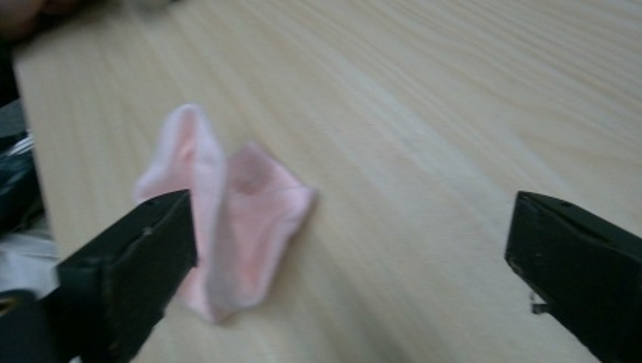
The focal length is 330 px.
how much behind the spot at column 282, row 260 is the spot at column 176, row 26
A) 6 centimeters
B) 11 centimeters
B) 11 centimeters
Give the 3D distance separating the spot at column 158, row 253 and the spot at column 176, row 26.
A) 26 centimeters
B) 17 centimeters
A) 26 centimeters
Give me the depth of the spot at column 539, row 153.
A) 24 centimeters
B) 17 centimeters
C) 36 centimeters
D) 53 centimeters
B) 17 centimeters
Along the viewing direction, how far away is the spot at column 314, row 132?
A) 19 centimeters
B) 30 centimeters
A) 19 centimeters
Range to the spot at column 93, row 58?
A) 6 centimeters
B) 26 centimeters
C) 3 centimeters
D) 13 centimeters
B) 26 centimeters
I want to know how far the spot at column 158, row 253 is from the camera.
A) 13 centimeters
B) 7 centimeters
B) 7 centimeters
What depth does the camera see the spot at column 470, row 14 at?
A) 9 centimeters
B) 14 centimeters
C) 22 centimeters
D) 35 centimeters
C) 22 centimeters
